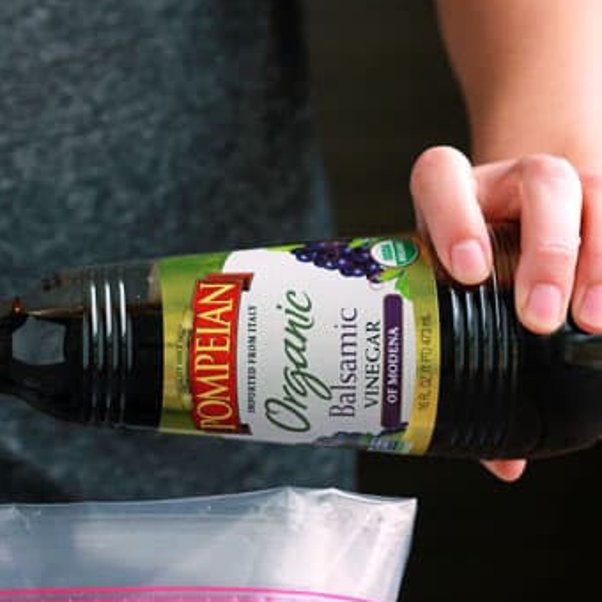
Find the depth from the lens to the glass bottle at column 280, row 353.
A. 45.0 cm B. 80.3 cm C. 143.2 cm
B
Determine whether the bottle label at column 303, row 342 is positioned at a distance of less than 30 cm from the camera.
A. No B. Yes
A
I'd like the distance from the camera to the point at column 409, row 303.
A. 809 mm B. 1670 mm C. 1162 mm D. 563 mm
A
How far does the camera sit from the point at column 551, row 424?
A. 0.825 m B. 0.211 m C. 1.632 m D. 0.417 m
A
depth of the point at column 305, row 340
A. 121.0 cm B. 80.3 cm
B
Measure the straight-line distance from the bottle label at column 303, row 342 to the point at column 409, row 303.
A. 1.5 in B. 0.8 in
A
